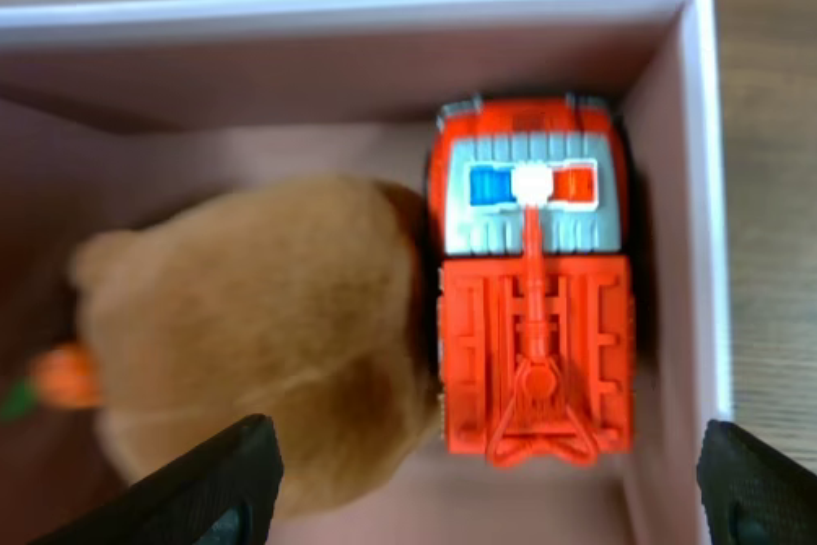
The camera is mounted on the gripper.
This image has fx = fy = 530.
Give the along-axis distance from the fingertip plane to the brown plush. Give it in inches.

Only counting the approach direction, the brown plush is forward of the fingertip plane by 1.2 in.

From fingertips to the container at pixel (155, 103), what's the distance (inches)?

The container lies roughly 5.7 in from the fingertips.

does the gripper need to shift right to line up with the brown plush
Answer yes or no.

No.

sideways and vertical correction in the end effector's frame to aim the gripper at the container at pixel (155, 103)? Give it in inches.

To line the gripper up with the container at pixel (155, 103) in its own frame, it should move 4.1 in to the left and 1.8 in up.

